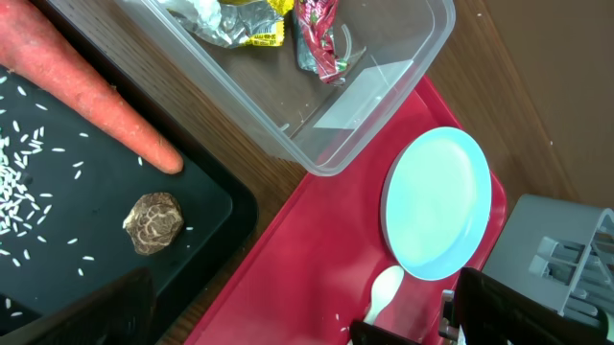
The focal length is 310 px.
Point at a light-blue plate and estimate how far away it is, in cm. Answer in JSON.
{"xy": [437, 191], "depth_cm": 39.4}
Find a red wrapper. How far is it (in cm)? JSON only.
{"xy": [322, 13], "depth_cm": 28.5}
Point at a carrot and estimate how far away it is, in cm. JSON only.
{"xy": [39, 56], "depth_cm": 17.8}
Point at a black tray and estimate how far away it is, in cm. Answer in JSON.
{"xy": [216, 199], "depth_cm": 26.6}
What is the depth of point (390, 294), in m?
0.363
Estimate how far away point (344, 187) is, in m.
0.328
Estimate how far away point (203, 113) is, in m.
0.257
